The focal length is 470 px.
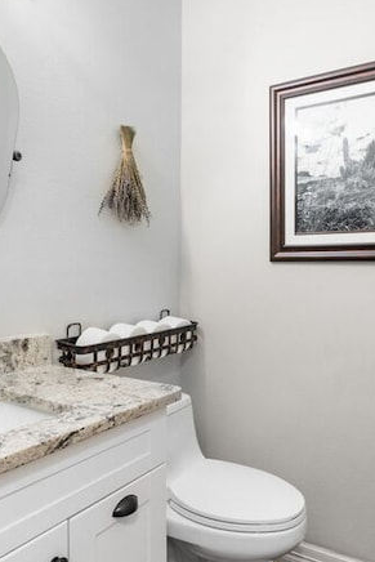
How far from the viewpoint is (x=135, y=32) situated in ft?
6.32

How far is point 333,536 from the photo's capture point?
5.73ft

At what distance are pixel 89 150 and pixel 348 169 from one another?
94 centimetres

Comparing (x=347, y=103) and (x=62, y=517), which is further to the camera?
(x=347, y=103)

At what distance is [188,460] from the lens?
1.76 metres

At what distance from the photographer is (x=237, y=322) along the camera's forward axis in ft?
6.50

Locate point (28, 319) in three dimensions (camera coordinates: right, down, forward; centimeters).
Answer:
(-49, 12, 156)

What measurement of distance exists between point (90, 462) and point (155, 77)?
1.60m

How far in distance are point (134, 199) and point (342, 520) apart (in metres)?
1.45

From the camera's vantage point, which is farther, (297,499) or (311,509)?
(311,509)

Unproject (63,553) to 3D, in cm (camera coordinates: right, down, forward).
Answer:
(-24, 54, 96)

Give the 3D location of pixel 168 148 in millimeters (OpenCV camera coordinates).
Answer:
(-72, -582, 2097)

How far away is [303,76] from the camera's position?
178cm

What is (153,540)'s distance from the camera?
3.94 feet

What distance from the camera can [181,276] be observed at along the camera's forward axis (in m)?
2.18

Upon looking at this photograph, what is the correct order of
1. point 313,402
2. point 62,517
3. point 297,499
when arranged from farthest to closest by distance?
point 313,402
point 297,499
point 62,517

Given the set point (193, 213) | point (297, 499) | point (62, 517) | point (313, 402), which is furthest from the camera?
point (193, 213)

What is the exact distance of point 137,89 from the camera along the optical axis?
6.34ft

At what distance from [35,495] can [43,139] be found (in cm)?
111

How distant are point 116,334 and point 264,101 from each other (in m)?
1.09

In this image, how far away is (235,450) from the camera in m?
2.00

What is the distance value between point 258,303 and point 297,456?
0.63m

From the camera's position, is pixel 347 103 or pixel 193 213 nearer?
pixel 347 103
